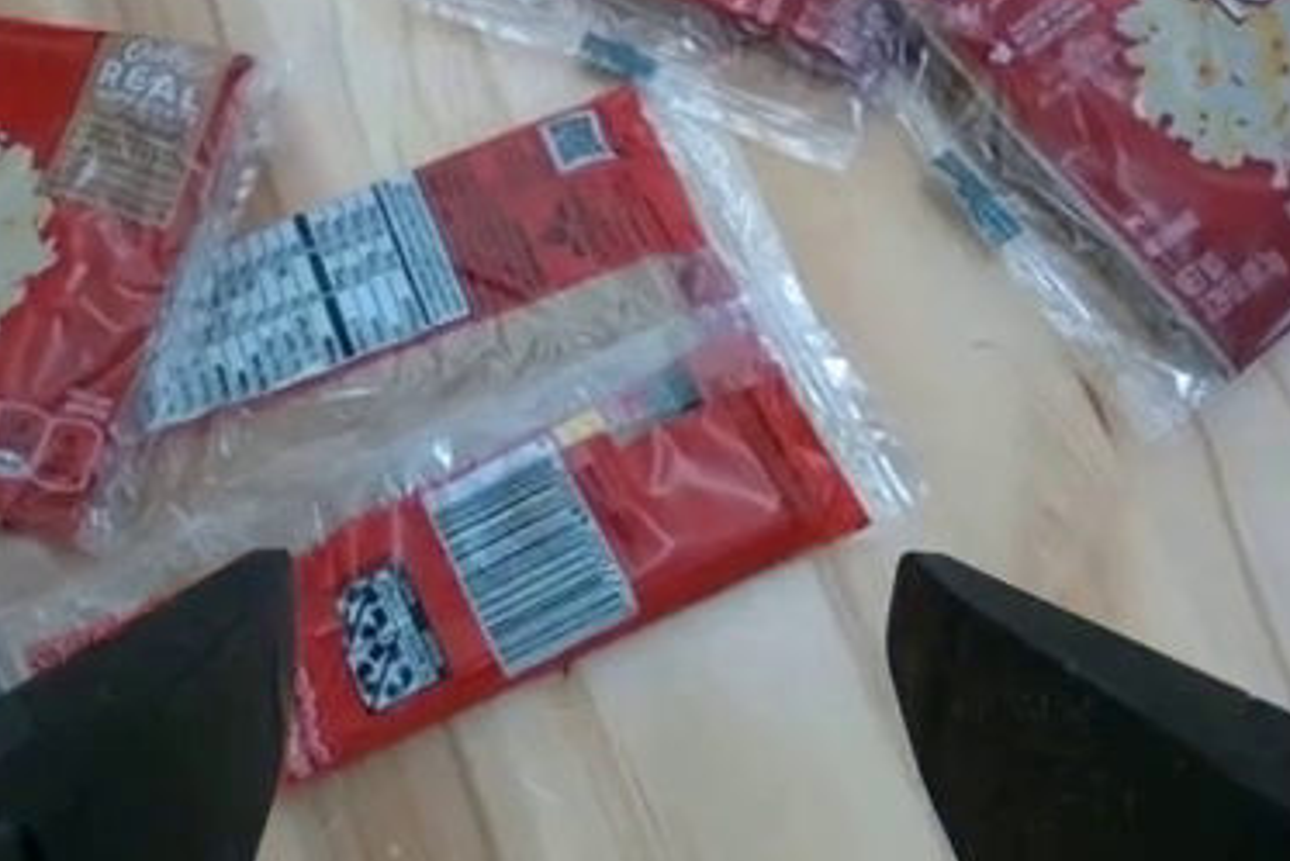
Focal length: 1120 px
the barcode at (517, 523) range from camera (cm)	21.5
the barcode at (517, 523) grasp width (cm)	2.8
